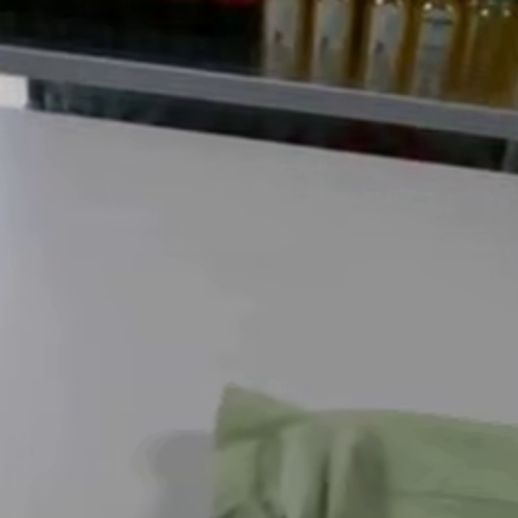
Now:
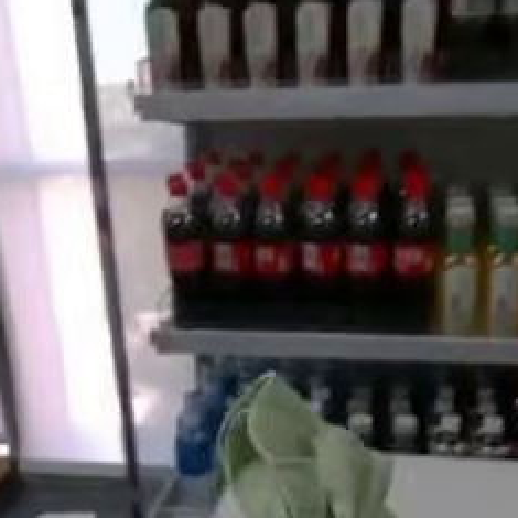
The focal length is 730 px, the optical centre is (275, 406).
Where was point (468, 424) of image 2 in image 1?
hidden
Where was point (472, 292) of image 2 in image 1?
[296, 27]
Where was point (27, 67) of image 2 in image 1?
out of view
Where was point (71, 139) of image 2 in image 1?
out of view
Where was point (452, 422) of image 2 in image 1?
hidden
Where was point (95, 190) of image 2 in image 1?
out of view
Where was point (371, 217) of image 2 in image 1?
out of view
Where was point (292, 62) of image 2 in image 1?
out of view
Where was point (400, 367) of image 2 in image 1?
[235, 124]
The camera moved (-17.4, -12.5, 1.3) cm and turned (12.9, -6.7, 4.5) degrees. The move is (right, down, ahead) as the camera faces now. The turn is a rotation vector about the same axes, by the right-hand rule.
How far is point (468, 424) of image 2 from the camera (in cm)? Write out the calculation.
Match in image 1: hidden, so can't triangulate
Depth ≈ 121.5 cm
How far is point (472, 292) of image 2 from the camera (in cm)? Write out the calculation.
Match in image 1: (296, 27)
Lens distortion: small
With the camera's turn undone = (296, 27) rotated by (-12.9, 6.7, -4.5) degrees = (355, 211)
Disparity in x = 355 − 472 = -117 px
Pixels from centre = 355 − 275 = 80 px
Depth = (focal length × move right − pixels from centre × move ahead) ÷ disparity = (730 × (-17.4) − 80 × 1.3) ÷ (-117) = (-12702 − 104) ÷ (-117) = -12806 ÷ (-117) = 109.5 cm
